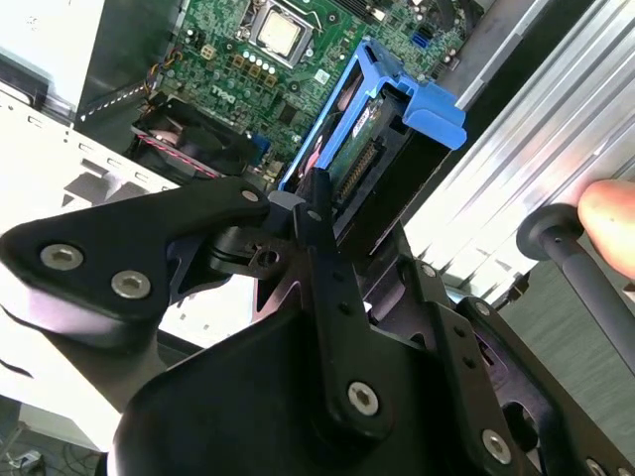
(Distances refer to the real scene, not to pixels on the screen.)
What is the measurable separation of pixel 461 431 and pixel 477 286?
519 mm

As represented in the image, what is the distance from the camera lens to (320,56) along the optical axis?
0.390 m

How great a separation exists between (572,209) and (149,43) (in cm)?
50.3

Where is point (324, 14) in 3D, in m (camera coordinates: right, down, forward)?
(0.008, -0.210, 0.370)

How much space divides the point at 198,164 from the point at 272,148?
0.501ft

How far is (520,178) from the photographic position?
463mm

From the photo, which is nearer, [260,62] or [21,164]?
[260,62]

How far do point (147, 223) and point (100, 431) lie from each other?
0.040 metres

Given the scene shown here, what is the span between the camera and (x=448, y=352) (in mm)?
87

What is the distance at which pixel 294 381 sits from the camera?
0.071 meters

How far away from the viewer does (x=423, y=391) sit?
0.081 meters

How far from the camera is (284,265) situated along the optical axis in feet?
0.369

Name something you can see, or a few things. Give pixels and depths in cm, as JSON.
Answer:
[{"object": "disk", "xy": [369, 129], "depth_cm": 13.5}]

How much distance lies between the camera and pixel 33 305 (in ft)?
0.210

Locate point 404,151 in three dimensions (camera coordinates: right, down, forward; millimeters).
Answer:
(29, -28, 128)

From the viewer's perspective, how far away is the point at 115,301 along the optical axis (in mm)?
66

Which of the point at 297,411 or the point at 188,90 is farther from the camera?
the point at 188,90

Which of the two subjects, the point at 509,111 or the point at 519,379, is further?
the point at 509,111
